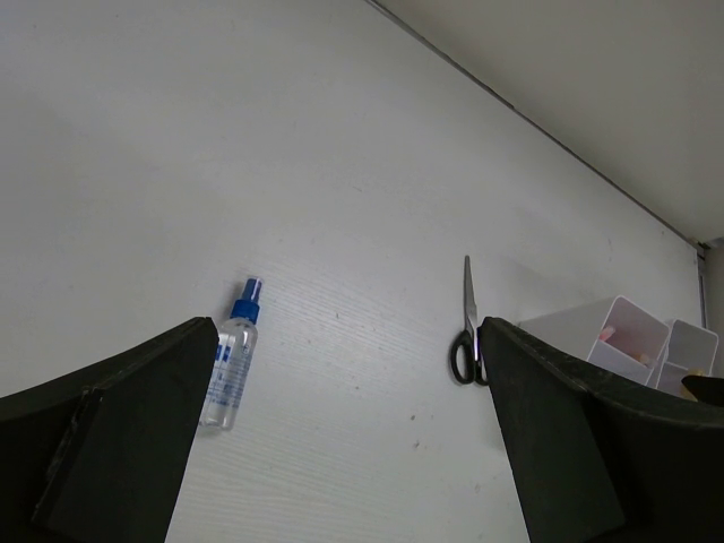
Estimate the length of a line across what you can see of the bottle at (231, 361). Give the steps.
Physical span ≈ 12.7 cm
Endpoints: (218, 428), (249, 278)
Apparent span = √((249 - 218)² + (428 - 278)²) = 153 px
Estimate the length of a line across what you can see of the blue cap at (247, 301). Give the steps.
Physical span ≈ 3.7 cm
Endpoints: (243, 317), (255, 278)
Apparent span = √((255 - 243)² + (317 - 278)²) = 41 px
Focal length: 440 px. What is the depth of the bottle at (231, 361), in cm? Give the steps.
Distance from the camera = focal length × physical span / apparent span = 440 × 12.7 / 153 = 36.5 cm
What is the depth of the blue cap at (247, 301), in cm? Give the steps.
Distance from the camera = focal length × physical span / apparent span = 440 × 3.7 / 41 = 39.7 cm
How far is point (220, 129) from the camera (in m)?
0.433
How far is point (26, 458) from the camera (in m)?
0.067
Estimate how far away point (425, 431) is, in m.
0.457
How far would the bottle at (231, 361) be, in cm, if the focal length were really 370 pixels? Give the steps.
Distance from the camera = focal length × physical span / apparent span = 370 × 12.7 / 153 = 30.7 cm
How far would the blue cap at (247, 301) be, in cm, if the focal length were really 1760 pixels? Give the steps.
Distance from the camera = focal length × physical span / apparent span = 1760 × 3.7 / 41 = 158.8 cm
